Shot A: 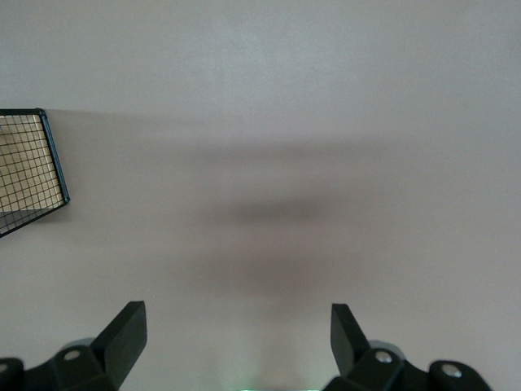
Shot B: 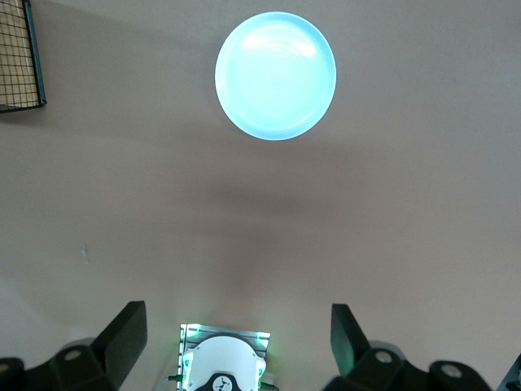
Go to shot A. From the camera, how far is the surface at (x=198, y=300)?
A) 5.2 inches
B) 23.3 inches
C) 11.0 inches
B
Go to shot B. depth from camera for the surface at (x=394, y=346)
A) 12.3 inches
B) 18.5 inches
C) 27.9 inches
C
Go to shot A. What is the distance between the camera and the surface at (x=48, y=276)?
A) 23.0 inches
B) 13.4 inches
A
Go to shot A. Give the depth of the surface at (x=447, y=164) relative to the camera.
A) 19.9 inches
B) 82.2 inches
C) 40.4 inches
A
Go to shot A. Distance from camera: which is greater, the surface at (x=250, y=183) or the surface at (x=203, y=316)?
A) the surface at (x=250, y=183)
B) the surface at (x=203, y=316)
B
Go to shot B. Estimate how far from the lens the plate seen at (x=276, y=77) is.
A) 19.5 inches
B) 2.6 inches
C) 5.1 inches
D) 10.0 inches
A
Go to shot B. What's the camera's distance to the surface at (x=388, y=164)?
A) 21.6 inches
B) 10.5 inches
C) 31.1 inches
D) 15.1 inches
A
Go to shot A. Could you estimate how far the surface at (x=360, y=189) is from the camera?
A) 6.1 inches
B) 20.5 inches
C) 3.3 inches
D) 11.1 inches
B
